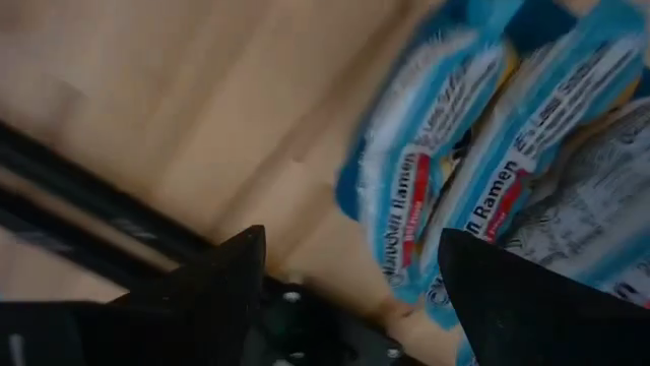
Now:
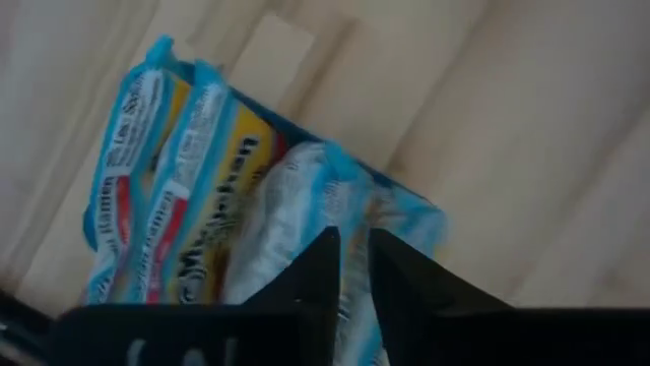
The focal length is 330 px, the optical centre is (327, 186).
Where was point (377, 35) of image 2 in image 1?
out of view
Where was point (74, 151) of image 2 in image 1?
[234, 56]
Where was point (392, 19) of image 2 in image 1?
out of view
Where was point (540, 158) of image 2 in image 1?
out of view
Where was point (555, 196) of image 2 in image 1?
out of view
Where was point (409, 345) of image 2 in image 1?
on the gripper
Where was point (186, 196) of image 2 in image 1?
[534, 169]
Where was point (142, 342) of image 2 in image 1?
on the gripper
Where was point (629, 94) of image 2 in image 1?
out of view
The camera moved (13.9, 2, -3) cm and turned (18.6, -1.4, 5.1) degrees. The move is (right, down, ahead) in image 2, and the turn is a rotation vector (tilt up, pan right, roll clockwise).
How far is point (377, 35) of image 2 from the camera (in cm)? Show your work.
Same point in image 1: out of view, so can't triangulate
Depth by eye ≈ 23.3 cm
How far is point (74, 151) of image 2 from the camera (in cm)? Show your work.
Same point in image 1: (234, 56)
Lens distortion: small
Without the rotation = (234, 56) rotated by (-18.6, 1.4, -5.1) degrees = (243, 177)
Parallax in x = 243 - 74 = 169 px
Pixels from centre = 243 - 327 = -84 px
Depth = (focal length · move right - pixels from centre · move ahead) / parallax = (330 · 13.9 - (-84) · (-3)) / 169 = (4587 - 252) / 169 = 4335 / 169 = 25.7 cm
